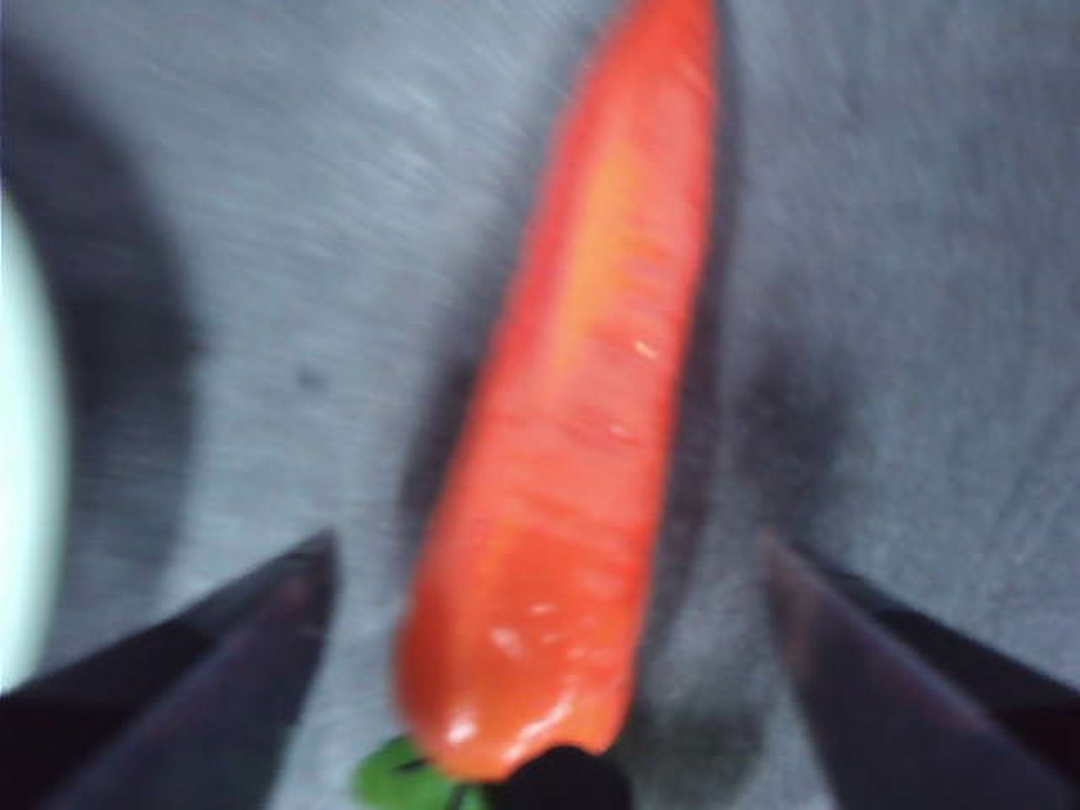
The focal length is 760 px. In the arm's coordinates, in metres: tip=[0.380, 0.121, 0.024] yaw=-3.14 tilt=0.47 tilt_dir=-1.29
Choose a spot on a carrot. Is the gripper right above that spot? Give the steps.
Carrot: pixel (564, 439)
Where the gripper would land: (552, 549)
Error right in the picture ≈ 0.004 m
Error up in the picture ≈ 0.019 m
Picture right, in the arm's axes = (cos(yaw), sin(yaw)) = (cos(-3.14), sin(-3.14)) = (-1.000, -0.002)
Picture up, in the arm's axes = (-sin(yaw), cos(yaw)) = (0.002, -1.000)
Move = error right · picture right + error up · picture up = 0.004 · (-1.000, -0.002) + 0.019 · (0.002, -1.000) = (-0.004, -0.019) m
Goal = tip + move = (0.380, 0.121) + (-0.004, -0.019) = (0.376, 0.102) m
Distance to move = √((-0.004)² + (-0.019)²) = 0.019 m
Lined up (within 0.02 m)? 0.019 < 0.02, so yes
